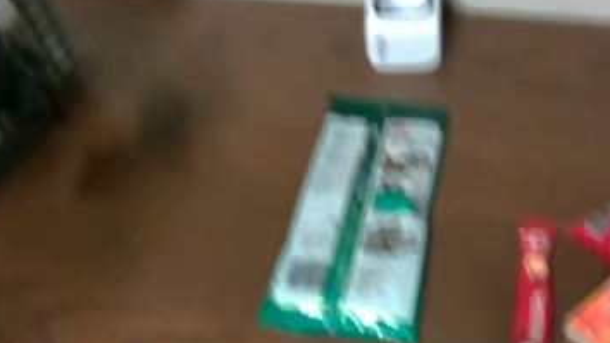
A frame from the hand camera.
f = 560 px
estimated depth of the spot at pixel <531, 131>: 23 in.
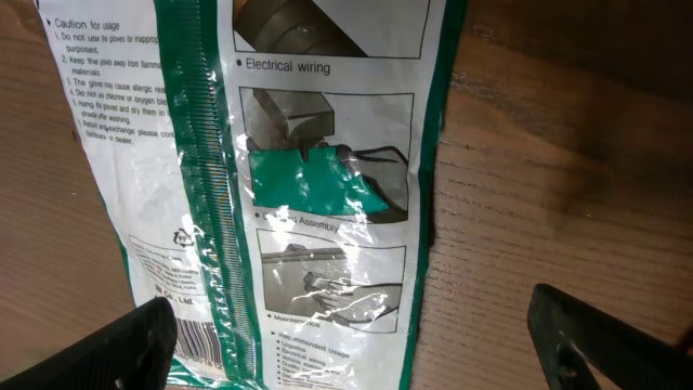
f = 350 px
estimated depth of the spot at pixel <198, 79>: 4 in.
